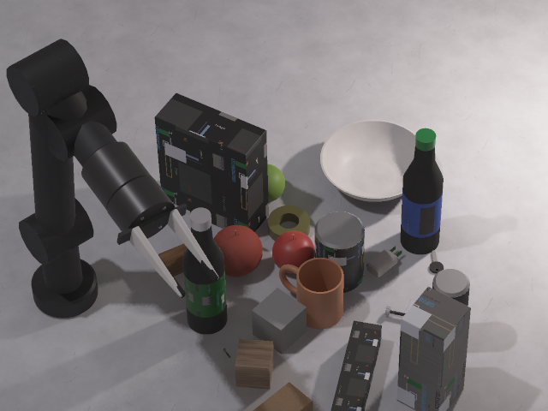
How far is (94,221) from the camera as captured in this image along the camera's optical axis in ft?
10.127

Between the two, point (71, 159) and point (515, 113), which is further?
point (515, 113)

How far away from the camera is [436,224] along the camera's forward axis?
299.2 centimetres

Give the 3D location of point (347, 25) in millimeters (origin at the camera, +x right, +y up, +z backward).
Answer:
(125, 307, -3377)

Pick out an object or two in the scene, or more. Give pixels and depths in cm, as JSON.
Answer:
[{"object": "cube", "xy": [254, 364], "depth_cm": 283.2}]

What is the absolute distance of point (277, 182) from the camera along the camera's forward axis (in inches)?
120.96

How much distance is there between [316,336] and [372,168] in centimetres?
34.9

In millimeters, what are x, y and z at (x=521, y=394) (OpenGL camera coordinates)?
(356, -271, -2850)

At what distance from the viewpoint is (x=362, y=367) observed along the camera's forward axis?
111.67 inches

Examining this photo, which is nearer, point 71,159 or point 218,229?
point 71,159

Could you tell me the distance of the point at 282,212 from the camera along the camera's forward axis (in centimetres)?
306.7

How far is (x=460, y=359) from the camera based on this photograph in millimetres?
2779

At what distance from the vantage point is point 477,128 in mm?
3207

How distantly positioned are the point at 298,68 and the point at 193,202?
1.213 feet

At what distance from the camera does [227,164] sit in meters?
2.953

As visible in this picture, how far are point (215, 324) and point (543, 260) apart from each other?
51.4cm

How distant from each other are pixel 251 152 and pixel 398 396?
421mm

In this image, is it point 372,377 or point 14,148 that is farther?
point 14,148
